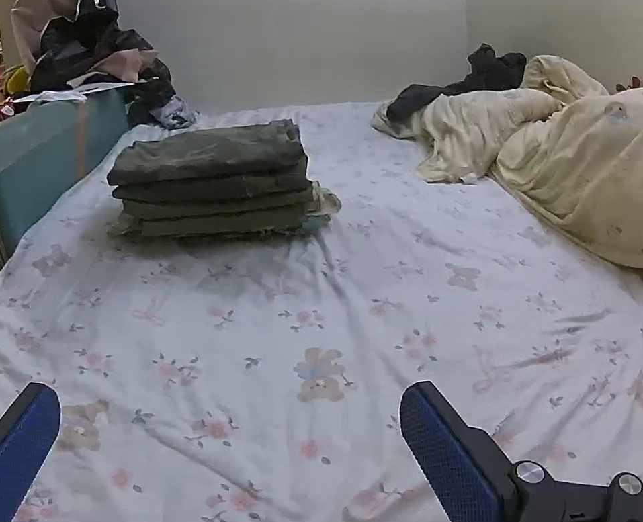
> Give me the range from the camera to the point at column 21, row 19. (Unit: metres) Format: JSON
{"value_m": 0.91}
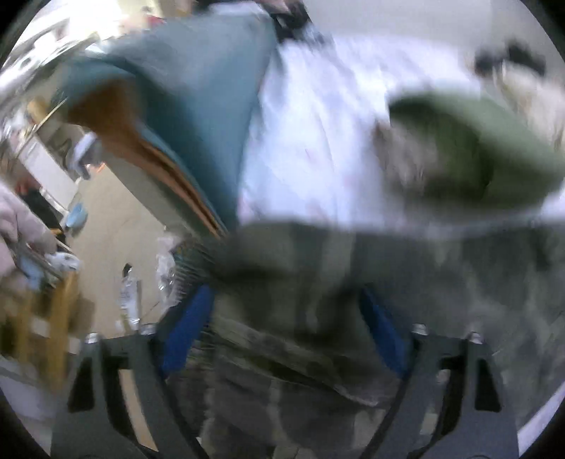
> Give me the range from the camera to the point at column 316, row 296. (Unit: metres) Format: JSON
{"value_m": 0.14}
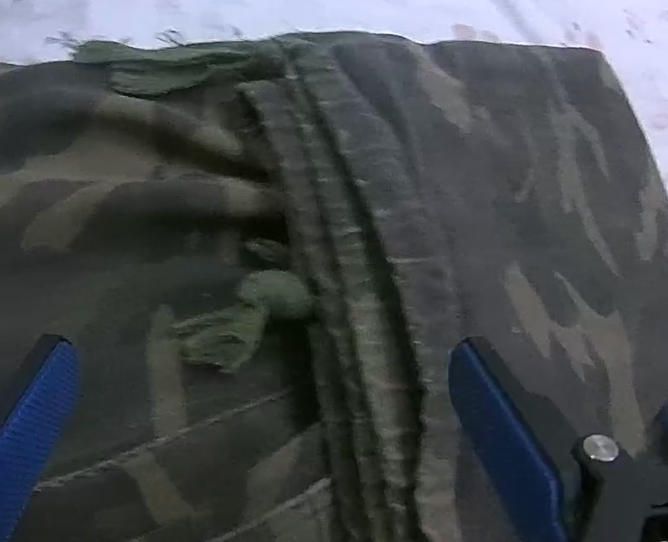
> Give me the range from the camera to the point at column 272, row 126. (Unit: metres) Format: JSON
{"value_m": 0.19}
